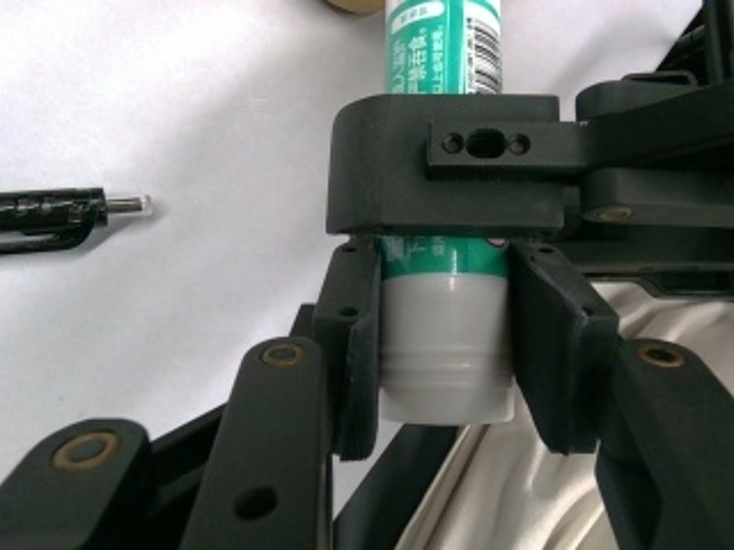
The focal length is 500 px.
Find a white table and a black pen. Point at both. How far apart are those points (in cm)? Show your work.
White table: pixel (92, 104), depth ~ 14.0 cm
Black pen: pixel (14, 216), depth ~ 12.4 cm
Gap in the image plane ~ 3.5 cm
Depth gap = 14.0 - 12.4 = 1.6 cm
Distance = sqrt(gap in the image plane**2 + depth gap**2) = sqrt(3.5**2 + 1.6**2) = 3.8 cm
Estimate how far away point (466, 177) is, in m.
0.07
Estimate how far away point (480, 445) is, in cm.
20.7
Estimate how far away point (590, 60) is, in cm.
25.5
